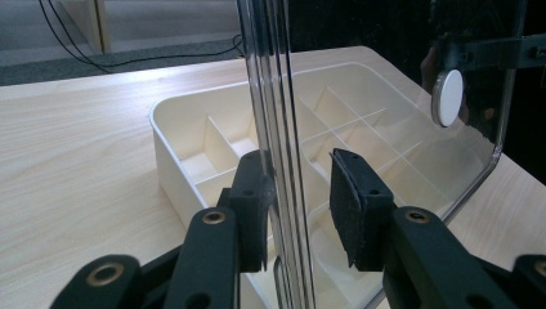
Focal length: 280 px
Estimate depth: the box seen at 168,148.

about 193 millimetres

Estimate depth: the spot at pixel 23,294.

about 176 millimetres

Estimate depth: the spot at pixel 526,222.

about 384 millimetres

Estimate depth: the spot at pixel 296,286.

about 96 millimetres

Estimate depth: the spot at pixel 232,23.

about 1732 millimetres

